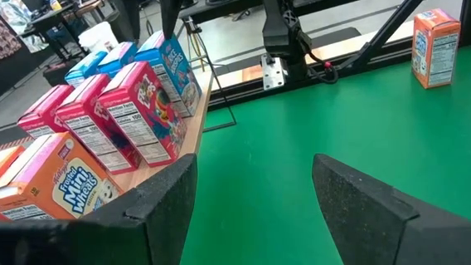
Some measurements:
- Is a left pan the correct fix for the blue cereal box at 159,51 being off-centre?
= yes
- To drag the orange box at 55,185 away from the centre of the photo, which way should it be pulled, left or right?
= left
- If the camera rolled a full turn around its lens axis, which side of the image would the blue cereal box at 159,51 be on, right or left?
= left
